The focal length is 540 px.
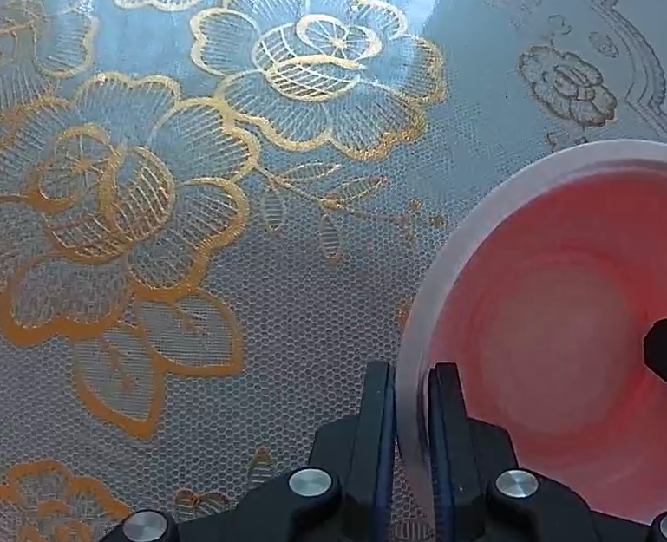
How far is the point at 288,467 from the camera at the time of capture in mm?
150

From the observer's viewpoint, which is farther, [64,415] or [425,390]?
[64,415]

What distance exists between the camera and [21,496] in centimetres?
13.1

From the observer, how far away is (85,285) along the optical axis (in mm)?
162

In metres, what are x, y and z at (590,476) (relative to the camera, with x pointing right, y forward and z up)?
(0.079, 0.147, -0.067)

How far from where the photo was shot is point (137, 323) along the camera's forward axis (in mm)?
160

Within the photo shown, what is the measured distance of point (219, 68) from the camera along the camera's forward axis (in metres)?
0.206

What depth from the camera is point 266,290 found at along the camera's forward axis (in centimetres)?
17.2

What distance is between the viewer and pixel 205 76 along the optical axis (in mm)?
203

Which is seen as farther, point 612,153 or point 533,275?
point 533,275

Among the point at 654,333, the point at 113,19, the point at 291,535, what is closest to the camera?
the point at 291,535

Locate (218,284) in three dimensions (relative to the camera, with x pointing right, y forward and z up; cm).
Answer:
(-3.7, 17.0, -0.4)

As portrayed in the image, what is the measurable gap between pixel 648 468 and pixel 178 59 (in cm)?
23.4

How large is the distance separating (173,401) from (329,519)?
8.9 cm

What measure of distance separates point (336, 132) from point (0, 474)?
17.2cm

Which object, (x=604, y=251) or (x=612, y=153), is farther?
(x=604, y=251)

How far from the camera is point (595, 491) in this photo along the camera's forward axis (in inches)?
5.66

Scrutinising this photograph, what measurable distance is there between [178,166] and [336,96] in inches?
2.79

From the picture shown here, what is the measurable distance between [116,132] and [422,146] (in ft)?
0.395

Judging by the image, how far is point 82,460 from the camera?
14.0 centimetres

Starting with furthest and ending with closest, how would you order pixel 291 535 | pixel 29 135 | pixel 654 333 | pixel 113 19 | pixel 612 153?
pixel 113 19
pixel 29 135
pixel 654 333
pixel 612 153
pixel 291 535

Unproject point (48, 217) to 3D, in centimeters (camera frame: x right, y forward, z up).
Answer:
(-10.2, 16.8, 1.7)

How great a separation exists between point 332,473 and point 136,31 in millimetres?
206
